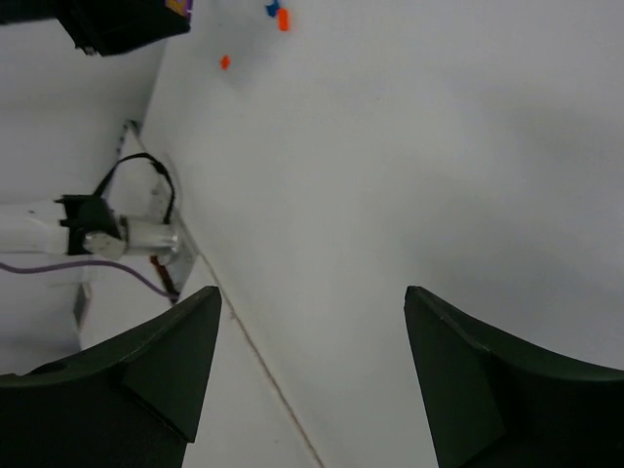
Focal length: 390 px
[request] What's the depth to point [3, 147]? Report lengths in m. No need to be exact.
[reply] 0.74
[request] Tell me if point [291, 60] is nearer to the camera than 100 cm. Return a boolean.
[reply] True
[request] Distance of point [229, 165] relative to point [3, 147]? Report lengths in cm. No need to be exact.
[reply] 54
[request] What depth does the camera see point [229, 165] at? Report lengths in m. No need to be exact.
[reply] 0.54
